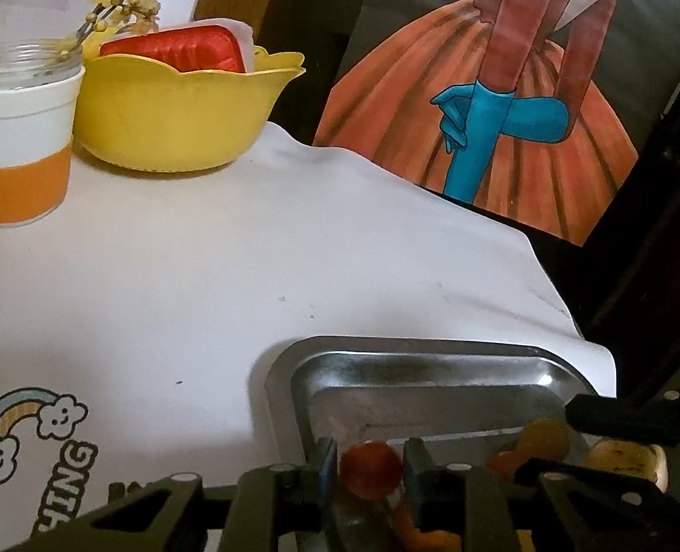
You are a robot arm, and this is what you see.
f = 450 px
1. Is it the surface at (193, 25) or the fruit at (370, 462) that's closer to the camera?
the fruit at (370, 462)
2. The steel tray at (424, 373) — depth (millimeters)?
222 millimeters
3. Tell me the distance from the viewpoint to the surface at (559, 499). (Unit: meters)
0.077 meters
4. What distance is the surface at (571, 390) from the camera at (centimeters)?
24.3 centimeters
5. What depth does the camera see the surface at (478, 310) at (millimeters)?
308 millimeters
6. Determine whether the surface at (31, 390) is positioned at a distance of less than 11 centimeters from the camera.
no
